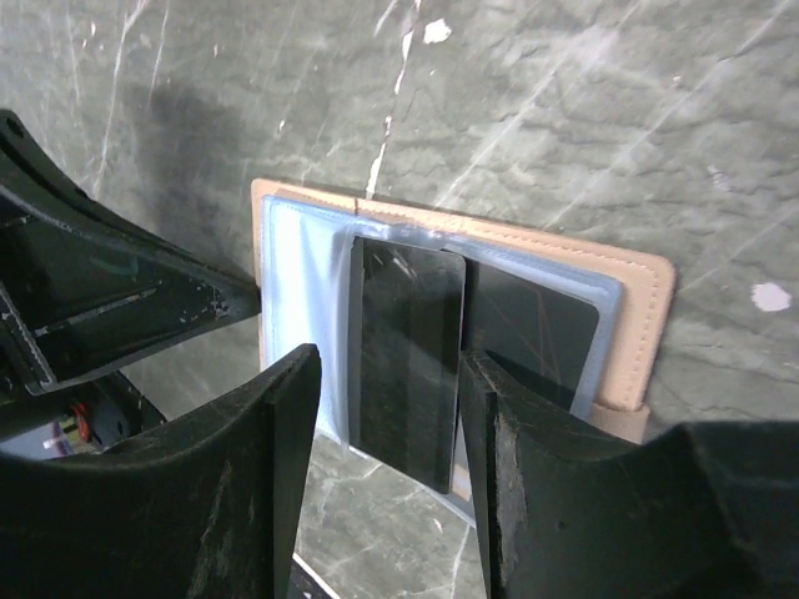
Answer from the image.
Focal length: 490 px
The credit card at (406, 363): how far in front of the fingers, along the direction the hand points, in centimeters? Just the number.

0.8

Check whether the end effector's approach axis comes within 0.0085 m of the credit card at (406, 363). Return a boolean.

False

